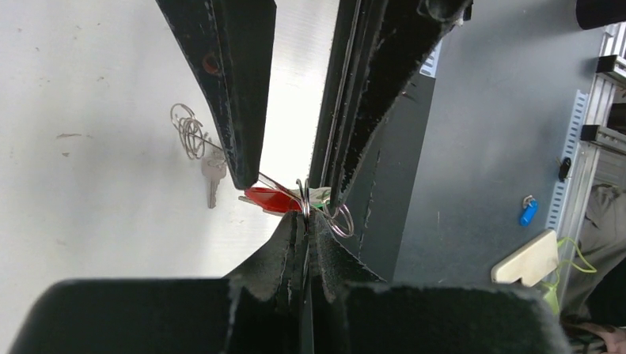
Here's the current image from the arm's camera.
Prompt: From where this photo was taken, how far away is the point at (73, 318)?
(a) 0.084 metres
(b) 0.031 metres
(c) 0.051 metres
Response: (b)

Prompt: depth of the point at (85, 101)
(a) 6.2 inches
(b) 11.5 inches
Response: (b)

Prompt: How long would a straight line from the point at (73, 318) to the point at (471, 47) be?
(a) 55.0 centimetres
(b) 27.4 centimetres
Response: (a)

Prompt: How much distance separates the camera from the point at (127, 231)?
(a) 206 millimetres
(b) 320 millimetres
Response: (b)

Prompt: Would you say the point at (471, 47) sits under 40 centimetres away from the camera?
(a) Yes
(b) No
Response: (b)

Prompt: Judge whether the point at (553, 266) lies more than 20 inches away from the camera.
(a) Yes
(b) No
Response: (a)

